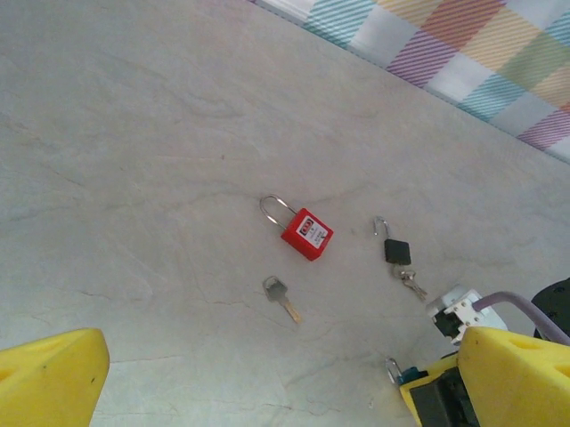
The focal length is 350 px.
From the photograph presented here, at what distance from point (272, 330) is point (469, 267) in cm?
32.0

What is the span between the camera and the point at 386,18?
57.0 centimetres

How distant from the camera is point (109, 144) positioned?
1.143 ft

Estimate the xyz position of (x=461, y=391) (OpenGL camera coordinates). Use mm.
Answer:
(151, -147, -287)

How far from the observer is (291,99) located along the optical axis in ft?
1.607

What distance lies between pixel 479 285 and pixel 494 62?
0.405m

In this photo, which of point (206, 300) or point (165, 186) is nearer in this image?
point (206, 300)

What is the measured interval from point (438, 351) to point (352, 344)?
0.394ft

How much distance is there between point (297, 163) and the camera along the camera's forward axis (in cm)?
44.3

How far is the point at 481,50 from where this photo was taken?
0.599m

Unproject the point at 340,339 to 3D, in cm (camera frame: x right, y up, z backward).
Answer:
(6.3, -12.9, -36.1)

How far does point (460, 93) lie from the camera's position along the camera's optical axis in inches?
26.62

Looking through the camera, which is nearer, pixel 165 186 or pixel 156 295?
pixel 156 295

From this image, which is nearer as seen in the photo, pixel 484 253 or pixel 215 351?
pixel 215 351

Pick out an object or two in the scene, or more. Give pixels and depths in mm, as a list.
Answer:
- red lock (307,233): 377 mm
- table (134,133): 365 mm

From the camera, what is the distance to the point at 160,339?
0.960 feet

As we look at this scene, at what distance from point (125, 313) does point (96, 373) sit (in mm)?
221

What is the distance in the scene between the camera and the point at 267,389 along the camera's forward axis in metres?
0.310
